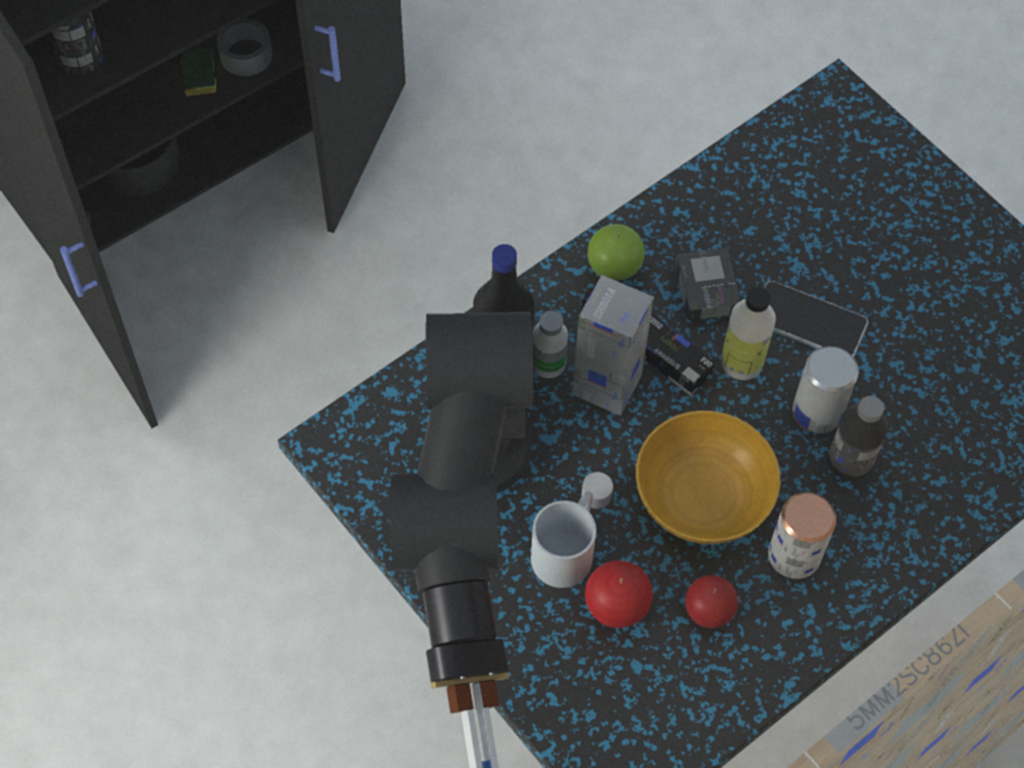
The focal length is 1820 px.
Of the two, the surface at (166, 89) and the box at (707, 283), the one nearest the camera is the box at (707, 283).
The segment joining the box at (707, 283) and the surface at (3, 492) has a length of 1.46 metres.
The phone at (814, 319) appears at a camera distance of 2.45 metres.
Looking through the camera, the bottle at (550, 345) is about 2.34 metres away.
